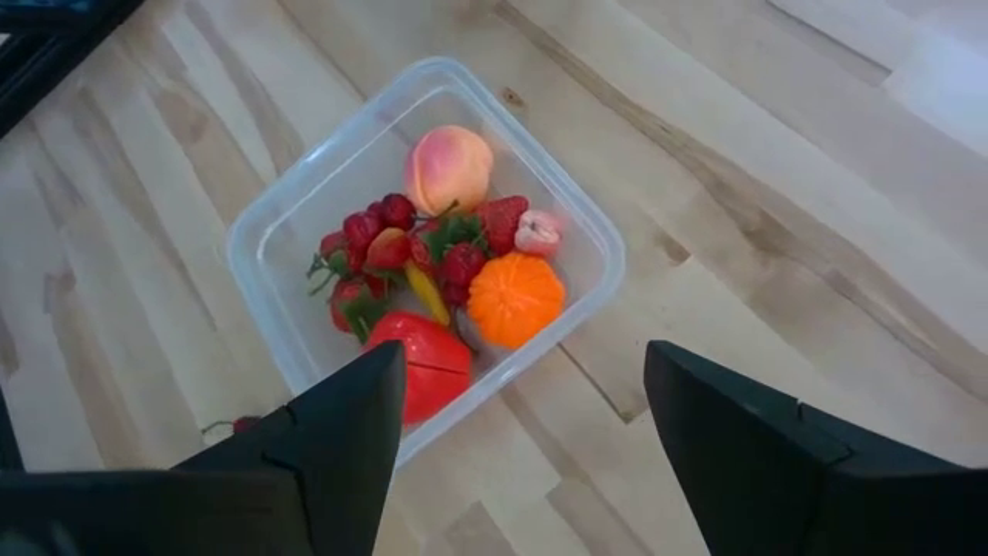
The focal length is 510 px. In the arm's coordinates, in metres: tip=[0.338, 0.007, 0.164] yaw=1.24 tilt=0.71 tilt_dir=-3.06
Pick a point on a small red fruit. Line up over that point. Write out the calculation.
Small red fruit: at (465, 260)
Going straight down, the gripper lands at: (619, 398)
Offset right in the picture ≈ -0.073 m
Offset up in the picture ≈ 0.071 m
Picture right, in the arm's axes = (cos(yaw), sin(yaw)) = (cos(1.24), sin(1.24)) = (0.325, 0.946)
Picture up, in the arm's axes = (-sin(yaw), cos(yaw)) = (-0.946, 0.325)
Move = offset right × picture right + offset up × picture up = -0.073 × (0.325, 0.946) + 0.071 × (-0.946, 0.325) = (-0.091, -0.046) m
Target = tip + move = (0.338, 0.007) + (-0.091, -0.046) = (0.247, -0.039) m
Length of the move = √((-0.091)² + (-0.046)²) = 0.102 m
Lined up before the move (within 0.02 m)? 0.102 ≥ 0.02, so no
